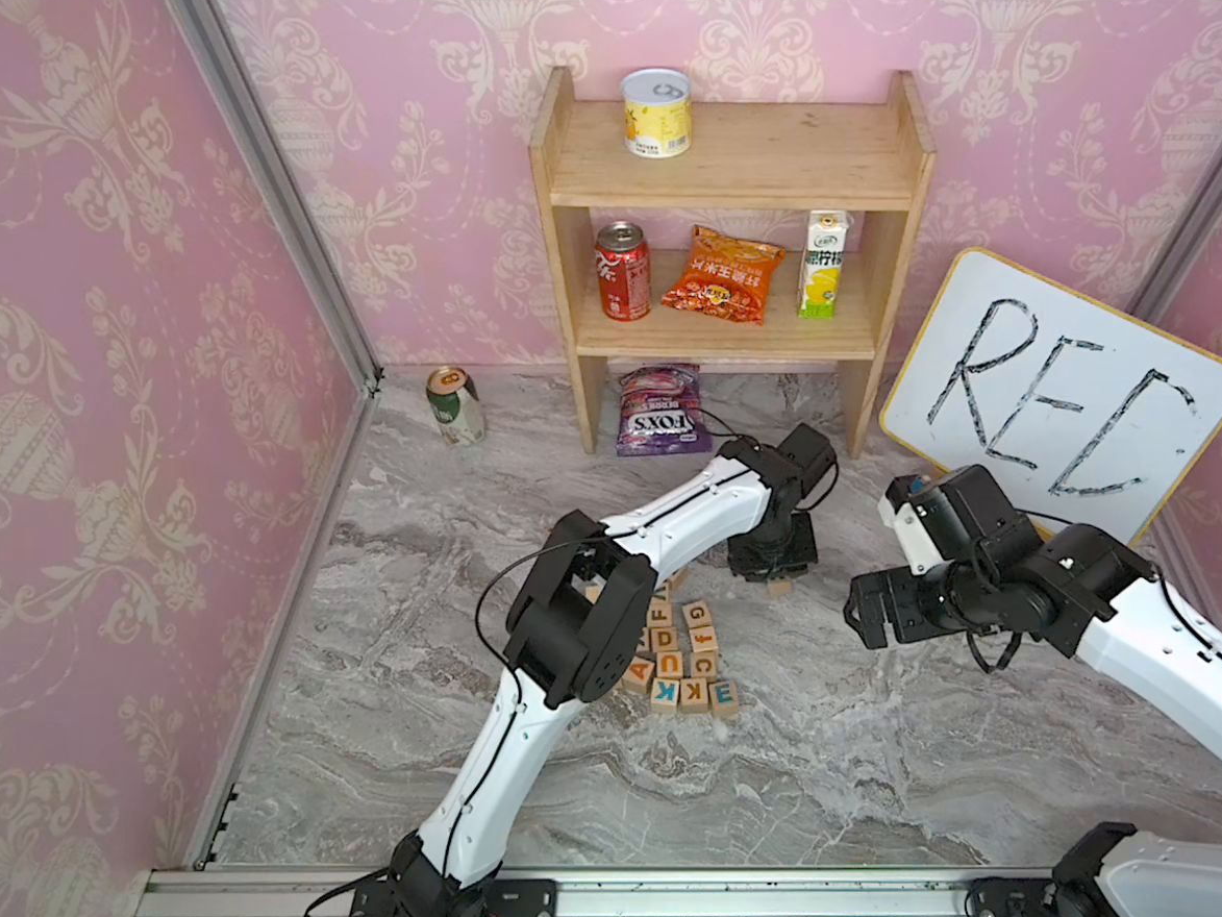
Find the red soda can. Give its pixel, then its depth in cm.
(623, 254), 91.1 cm
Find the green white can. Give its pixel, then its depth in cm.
(455, 402), 106.3 cm
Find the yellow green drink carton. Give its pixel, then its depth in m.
(827, 233), 0.896 m
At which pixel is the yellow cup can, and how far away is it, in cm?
(656, 101), 80.2 cm
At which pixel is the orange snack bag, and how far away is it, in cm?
(727, 276), 98.6 cm
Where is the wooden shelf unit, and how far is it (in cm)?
(874, 159), 84.2 cm
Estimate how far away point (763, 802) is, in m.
0.83
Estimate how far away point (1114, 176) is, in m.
1.00
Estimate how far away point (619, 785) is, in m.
0.84
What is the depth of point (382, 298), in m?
1.16
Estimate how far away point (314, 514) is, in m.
1.12
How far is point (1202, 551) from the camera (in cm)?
104.9
